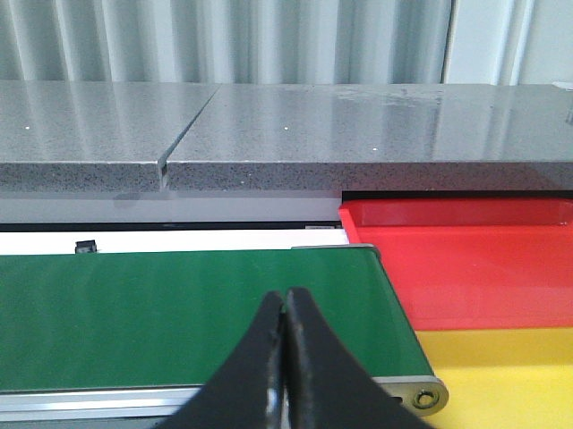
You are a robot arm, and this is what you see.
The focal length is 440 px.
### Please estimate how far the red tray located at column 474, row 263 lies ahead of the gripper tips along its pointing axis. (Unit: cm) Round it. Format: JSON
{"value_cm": 34}

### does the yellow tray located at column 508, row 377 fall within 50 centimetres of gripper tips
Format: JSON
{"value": true}

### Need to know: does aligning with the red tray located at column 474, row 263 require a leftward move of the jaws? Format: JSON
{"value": false}

